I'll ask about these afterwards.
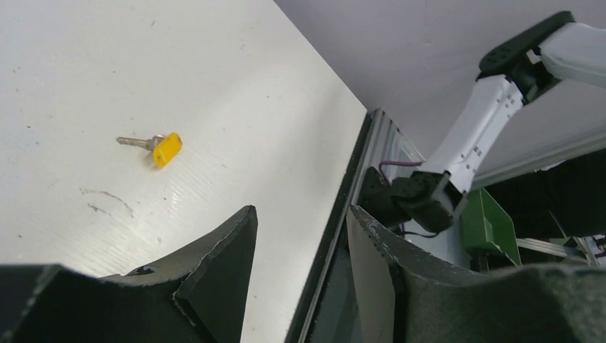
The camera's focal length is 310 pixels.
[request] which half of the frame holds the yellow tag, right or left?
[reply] left
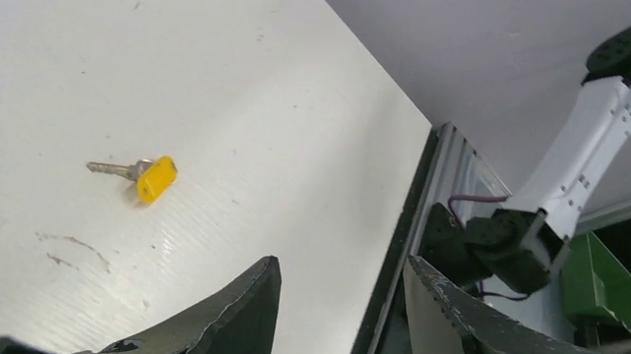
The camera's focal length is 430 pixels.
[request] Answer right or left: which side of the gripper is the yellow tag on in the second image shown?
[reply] left
